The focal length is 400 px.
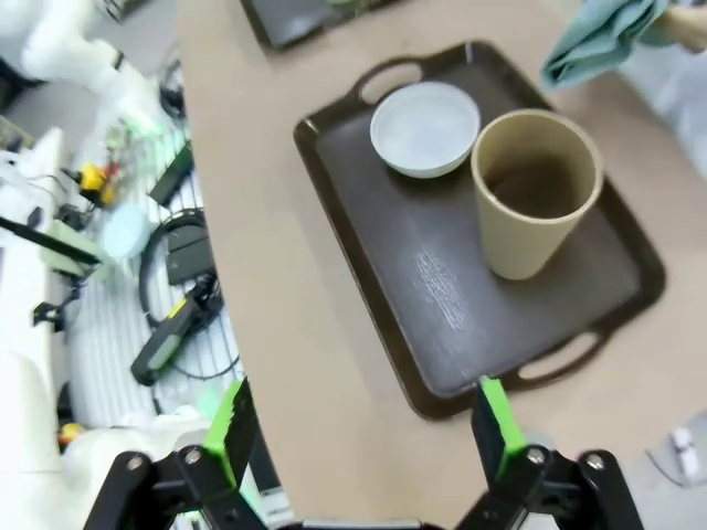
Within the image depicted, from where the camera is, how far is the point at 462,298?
38.4cm

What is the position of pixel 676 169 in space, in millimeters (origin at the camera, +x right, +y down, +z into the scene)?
(371, -123, 353)

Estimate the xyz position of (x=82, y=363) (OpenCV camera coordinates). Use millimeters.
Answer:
(-587, 189, 694)

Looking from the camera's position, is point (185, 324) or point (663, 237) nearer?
point (663, 237)

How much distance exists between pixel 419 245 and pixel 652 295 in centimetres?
25.3

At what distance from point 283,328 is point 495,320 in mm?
224

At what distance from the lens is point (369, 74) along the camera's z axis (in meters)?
0.494

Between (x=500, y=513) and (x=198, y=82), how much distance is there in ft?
2.426

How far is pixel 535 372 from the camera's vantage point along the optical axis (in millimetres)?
346

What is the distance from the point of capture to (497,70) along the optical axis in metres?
0.438

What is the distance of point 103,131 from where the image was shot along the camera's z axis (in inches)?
30.73

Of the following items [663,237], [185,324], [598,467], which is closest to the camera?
[598,467]

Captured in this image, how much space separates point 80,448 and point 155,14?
342.4cm

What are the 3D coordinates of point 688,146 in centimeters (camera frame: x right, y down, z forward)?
(40.4, -15.7, 35.3)

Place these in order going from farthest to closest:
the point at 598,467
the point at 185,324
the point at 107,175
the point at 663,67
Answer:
the point at 107,175 → the point at 185,324 → the point at 663,67 → the point at 598,467

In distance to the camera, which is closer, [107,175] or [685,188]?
[685,188]

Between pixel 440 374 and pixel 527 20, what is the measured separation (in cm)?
50.8

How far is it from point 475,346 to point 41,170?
3.914 ft

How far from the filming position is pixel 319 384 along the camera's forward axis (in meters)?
0.403

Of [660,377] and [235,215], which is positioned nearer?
[660,377]

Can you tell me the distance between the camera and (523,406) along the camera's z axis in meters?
0.341

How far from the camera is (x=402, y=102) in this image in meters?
0.418

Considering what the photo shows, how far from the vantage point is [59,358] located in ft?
2.312
